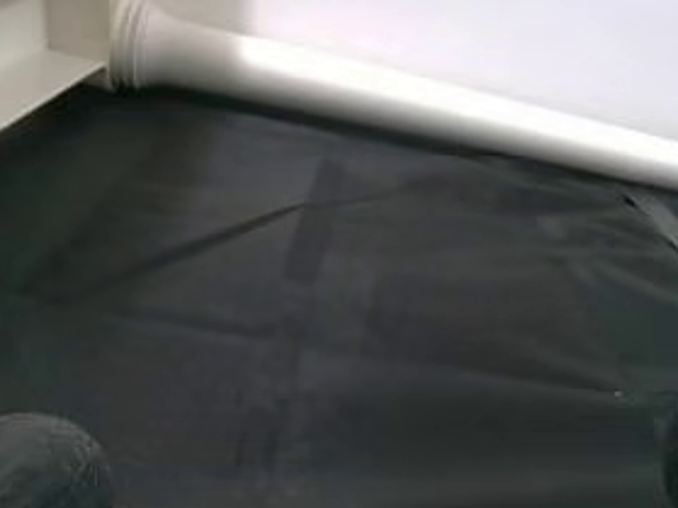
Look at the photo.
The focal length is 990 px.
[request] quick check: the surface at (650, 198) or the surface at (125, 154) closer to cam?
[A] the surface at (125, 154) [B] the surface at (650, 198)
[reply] [A] the surface at (125, 154)
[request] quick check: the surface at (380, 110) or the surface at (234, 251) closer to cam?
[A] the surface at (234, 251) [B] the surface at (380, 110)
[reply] [A] the surface at (234, 251)
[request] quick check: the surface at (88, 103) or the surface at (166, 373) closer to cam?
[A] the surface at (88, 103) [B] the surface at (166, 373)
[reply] [B] the surface at (166, 373)
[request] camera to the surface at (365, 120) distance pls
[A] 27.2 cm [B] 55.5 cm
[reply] [B] 55.5 cm
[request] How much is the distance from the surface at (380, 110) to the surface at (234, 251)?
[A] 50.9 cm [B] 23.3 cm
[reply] [B] 23.3 cm
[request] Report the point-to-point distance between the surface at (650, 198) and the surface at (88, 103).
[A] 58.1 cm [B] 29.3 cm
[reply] [B] 29.3 cm
